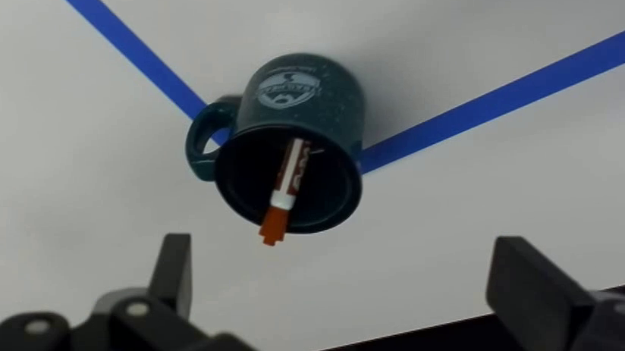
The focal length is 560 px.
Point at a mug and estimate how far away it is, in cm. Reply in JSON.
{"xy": [303, 100], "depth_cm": 36.9}
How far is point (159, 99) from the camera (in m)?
0.479
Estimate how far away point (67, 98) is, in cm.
50.1
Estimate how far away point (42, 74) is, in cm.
48.8
